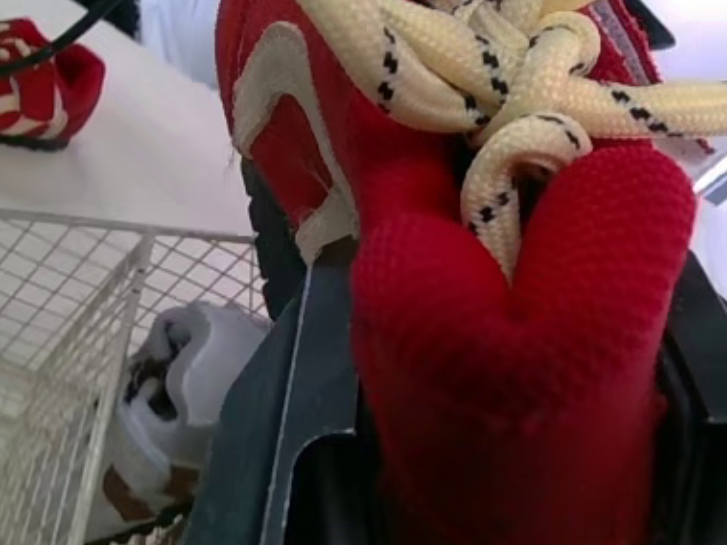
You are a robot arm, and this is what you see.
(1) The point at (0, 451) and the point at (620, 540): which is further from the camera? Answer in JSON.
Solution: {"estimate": "point at (0, 451)"}
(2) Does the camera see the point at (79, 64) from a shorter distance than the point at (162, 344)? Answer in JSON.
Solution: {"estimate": false}
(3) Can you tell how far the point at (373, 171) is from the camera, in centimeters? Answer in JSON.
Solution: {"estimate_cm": 6.8}
